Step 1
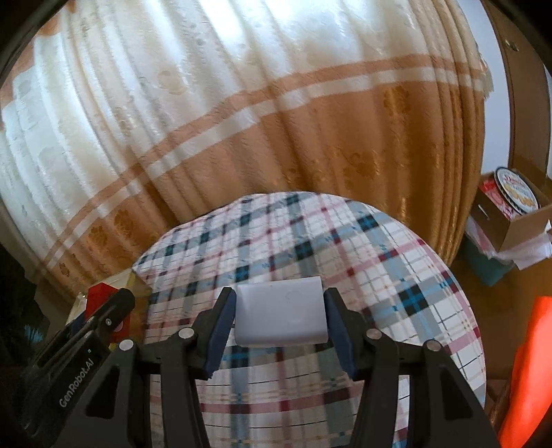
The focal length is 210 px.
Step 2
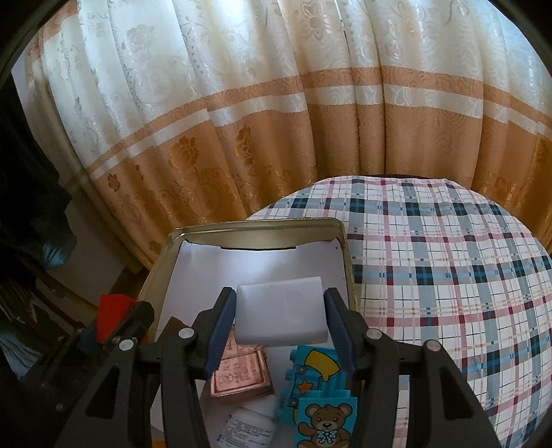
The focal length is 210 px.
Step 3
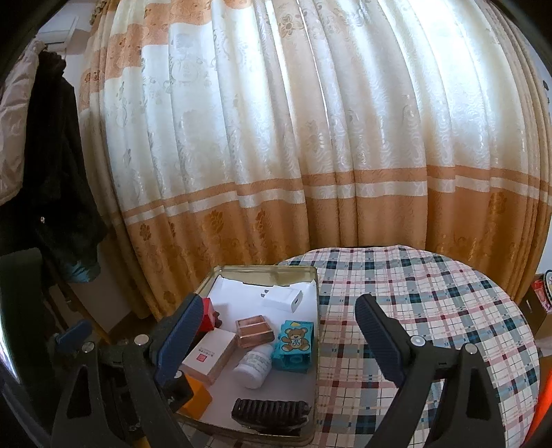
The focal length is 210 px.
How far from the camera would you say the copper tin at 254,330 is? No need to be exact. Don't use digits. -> Two hundred forty-seven millimetres.
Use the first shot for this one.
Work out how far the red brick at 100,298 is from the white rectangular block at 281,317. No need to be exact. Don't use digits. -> One hundred thirty-one millimetres.
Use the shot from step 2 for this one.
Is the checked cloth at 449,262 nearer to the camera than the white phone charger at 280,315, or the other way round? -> The white phone charger.
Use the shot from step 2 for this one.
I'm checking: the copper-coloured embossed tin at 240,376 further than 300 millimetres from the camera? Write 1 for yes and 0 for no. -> 0
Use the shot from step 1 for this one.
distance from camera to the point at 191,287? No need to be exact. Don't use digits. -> Two hundred seventy-four millimetres.
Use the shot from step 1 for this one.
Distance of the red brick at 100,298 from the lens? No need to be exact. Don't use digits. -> One hundred nine millimetres.
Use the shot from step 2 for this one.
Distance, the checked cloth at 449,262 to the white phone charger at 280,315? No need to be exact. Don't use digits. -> Two hundred eleven millimetres.
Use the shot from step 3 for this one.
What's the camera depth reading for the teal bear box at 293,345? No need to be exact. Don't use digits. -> One hundred ninety-four millimetres.
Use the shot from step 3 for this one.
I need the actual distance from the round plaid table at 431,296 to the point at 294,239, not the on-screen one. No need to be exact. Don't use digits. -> Three hundred ninety-nine millimetres.
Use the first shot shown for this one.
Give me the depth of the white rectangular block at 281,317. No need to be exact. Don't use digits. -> One hundred five millimetres.
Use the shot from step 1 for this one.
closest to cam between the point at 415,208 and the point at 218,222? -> The point at 218,222.
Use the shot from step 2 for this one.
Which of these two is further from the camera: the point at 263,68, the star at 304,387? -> The point at 263,68.
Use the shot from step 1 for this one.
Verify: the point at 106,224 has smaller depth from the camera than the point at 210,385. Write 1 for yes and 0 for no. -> 0
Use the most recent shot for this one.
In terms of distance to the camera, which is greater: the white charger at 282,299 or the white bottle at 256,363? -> The white charger.
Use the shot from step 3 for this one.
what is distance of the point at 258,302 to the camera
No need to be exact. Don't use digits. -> Three hundred fifty-three millimetres.
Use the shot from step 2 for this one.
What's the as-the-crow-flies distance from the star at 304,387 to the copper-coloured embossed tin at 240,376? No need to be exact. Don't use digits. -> Forty-four millimetres.
